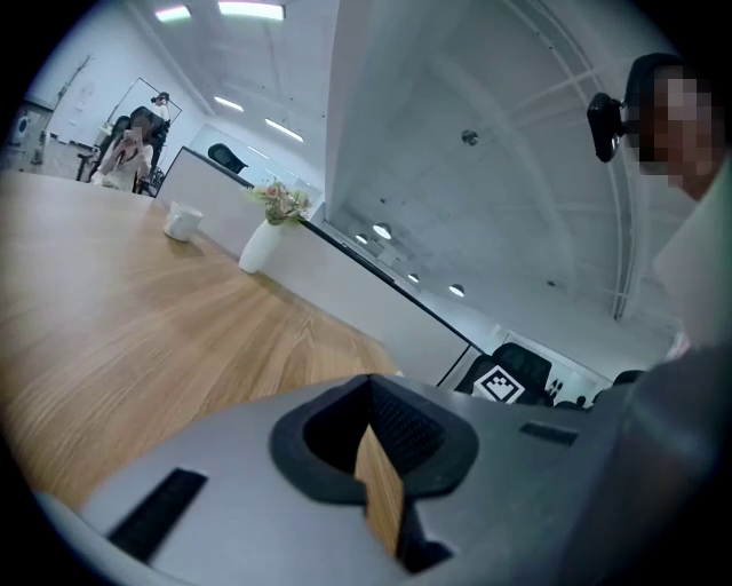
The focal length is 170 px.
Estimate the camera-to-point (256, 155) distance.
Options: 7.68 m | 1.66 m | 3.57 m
3.57 m
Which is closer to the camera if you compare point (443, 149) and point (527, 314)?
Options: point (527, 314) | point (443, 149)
point (443, 149)
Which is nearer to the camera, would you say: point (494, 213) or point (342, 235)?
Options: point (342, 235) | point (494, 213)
point (494, 213)
